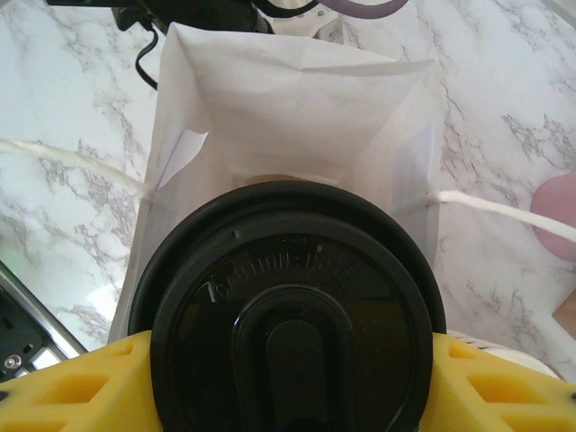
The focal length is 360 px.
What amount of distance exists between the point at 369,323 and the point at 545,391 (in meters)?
0.04

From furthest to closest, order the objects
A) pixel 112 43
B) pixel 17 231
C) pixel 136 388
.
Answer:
pixel 112 43 → pixel 17 231 → pixel 136 388

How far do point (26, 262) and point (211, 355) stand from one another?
40.9cm

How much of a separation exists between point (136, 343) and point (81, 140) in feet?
1.34

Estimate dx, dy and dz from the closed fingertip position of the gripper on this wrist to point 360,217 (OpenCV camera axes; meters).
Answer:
(0.019, -0.036, 0.003)

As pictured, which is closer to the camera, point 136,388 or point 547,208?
point 136,388

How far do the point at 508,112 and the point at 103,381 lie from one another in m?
0.52

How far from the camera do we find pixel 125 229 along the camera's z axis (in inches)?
15.75

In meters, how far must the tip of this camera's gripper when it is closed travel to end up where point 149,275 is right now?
0.04

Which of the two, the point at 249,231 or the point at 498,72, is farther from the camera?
the point at 498,72

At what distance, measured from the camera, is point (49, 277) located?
1.272 ft

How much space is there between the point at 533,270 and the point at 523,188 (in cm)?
9.9

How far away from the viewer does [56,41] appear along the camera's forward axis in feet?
1.42

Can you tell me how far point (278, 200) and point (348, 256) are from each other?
23 mm

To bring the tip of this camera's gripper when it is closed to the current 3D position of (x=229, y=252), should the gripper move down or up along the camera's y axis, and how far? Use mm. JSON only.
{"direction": "up", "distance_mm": 28}

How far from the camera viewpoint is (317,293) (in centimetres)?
8.3

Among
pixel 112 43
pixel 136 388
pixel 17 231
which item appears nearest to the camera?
pixel 136 388

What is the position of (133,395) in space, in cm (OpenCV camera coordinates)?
(-3.3, 3.8, 7.5)

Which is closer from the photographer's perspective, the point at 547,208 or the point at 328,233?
the point at 328,233

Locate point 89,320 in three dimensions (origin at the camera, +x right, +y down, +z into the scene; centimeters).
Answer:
(-21.5, 11.1, 38.2)

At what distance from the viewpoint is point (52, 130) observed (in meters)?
0.41

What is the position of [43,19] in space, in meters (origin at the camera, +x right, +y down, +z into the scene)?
(-0.304, -0.248, 0.438)

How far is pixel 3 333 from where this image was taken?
14.38 inches

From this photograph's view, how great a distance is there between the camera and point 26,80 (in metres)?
0.42

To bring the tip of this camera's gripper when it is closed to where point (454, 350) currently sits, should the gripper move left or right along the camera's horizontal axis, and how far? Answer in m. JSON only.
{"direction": "right", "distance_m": 0.038}

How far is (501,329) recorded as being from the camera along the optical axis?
399mm

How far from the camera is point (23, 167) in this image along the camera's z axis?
40.7cm
